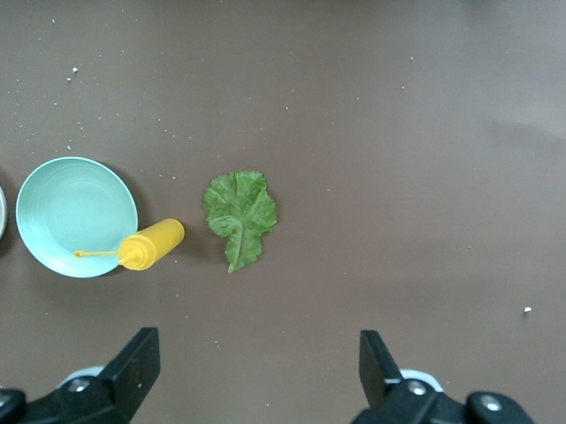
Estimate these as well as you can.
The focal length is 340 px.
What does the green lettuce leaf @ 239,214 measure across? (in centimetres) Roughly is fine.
11 cm

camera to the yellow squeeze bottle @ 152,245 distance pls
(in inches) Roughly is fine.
17 in

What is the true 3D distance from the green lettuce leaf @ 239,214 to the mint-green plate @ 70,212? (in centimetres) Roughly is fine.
29 cm

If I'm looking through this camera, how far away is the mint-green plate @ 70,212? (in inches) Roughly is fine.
22 in

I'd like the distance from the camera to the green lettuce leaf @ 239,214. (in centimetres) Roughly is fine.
56 cm

